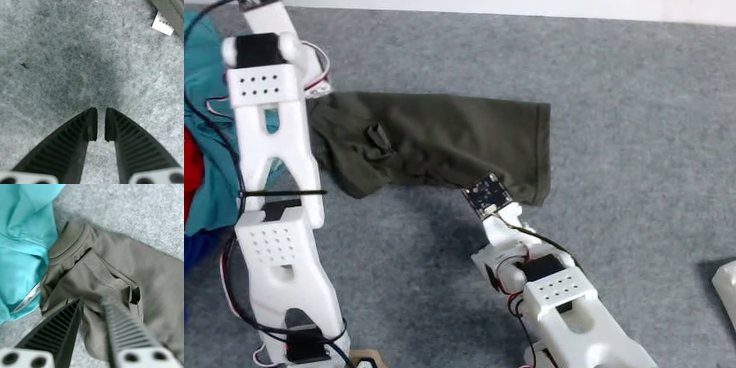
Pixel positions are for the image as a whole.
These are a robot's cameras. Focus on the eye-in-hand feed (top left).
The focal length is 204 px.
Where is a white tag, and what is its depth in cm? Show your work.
Position in the image: (162, 23)
Opposite edges: (154, 19), (173, 28)
Span in pixels = √((173 − 154)² + (28 − 19)²) = 21 px
True span ≈ 1.4 cm
Depth = focal length × true span ÷ span in pixels = 204 × 1.4 ÷ 21 = 13.6 cm
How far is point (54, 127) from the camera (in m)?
0.13
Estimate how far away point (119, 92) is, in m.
0.13
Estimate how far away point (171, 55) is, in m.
0.14
